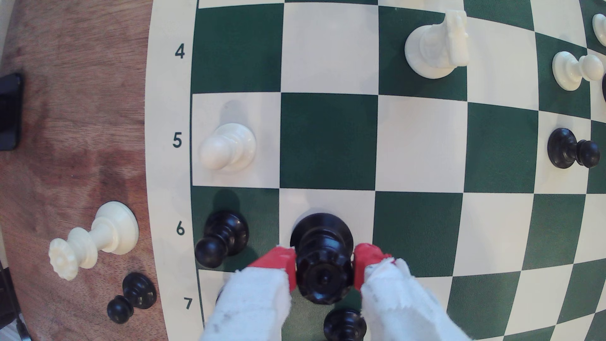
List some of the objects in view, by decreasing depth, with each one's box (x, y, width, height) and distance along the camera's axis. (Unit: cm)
1. black chess pawn: [107, 272, 50, 52], 15.2 cm
2. green white chessboard: [145, 0, 461, 341], 14.6 cm
3. black plastic object: [194, 211, 55, 57], 14.3 cm
4. white chess pawn: [49, 201, 90, 80], 14.1 cm
5. black plastic object: [547, 128, 53, 41], 13.6 cm
6. white chess pawn: [552, 51, 52, 40], 13.0 cm
7. white chess pawn: [199, 123, 57, 48], 12.6 cm
8. white chess pawn: [405, 10, 64, 69], 12.1 cm

